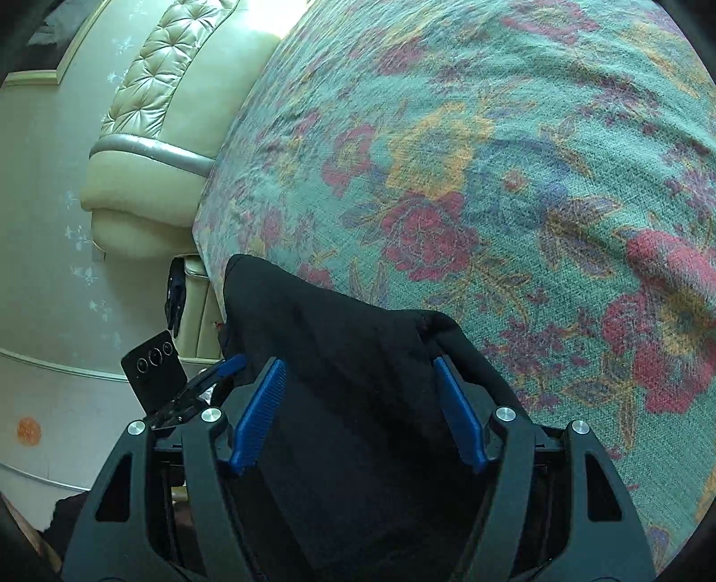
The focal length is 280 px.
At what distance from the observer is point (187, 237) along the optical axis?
2.938ft

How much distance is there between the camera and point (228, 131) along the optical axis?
0.768 metres

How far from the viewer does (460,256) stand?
13.5cm

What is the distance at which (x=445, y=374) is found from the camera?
104mm

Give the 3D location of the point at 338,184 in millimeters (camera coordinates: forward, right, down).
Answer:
(232, -18, -93)

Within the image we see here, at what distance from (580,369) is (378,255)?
137 millimetres

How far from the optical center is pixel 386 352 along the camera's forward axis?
0.141 m

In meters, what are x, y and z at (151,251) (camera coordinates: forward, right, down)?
(0.859, -0.820, -0.149)

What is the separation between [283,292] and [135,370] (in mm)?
213

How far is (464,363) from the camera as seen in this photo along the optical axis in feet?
0.396

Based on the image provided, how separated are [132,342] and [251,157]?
1.402m

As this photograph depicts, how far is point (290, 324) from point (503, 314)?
154 millimetres

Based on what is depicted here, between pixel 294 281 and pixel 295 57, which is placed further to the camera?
pixel 295 57

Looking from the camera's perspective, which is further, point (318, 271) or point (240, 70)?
point (240, 70)

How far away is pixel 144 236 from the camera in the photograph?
80.5cm

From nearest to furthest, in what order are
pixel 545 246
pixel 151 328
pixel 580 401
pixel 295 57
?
pixel 580 401 < pixel 545 246 < pixel 295 57 < pixel 151 328

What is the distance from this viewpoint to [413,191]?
16.5cm

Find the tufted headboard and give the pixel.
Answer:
(179, 76)
